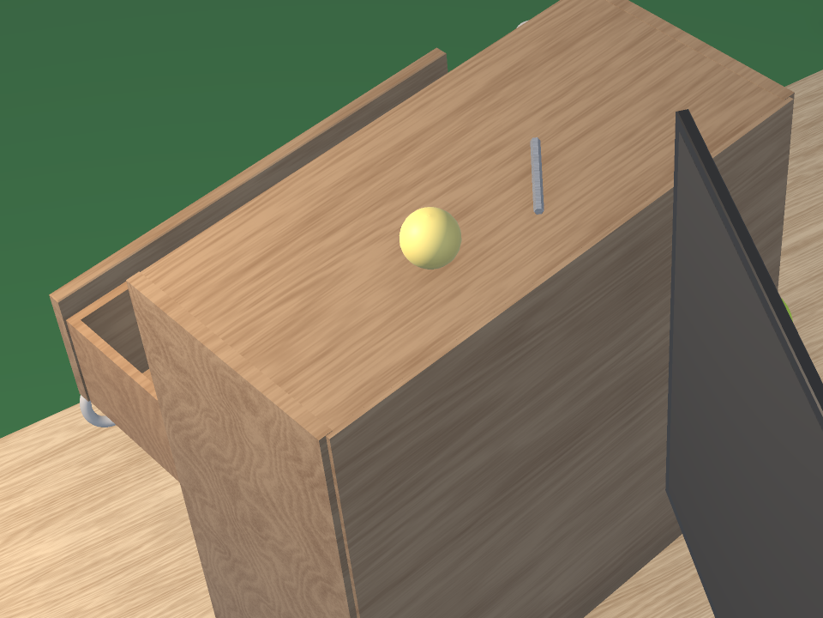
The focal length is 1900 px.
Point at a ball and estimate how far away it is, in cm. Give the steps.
Location: (430, 238)
Edge pixels: (430, 207), (430, 269)
Span in the image = 269 - 207 = 62 px
Real span ~ 3.9 cm
Depth = focal length * real span / span in the image = 1900 * 3.9 / 62 = 119.5 cm
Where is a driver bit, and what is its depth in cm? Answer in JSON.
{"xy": [537, 176], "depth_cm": 126.8}
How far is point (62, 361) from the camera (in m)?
3.002
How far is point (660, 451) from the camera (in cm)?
145.0
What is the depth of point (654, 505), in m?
1.491
